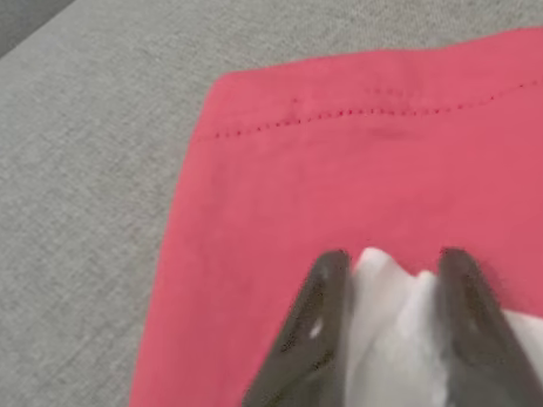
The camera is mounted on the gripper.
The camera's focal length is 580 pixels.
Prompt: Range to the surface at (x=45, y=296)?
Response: Looks like 0.142 meters.

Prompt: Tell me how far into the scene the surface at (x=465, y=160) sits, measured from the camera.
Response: Depth: 0.107 meters.

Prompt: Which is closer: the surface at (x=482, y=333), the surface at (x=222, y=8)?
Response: The surface at (x=482, y=333) is closer.

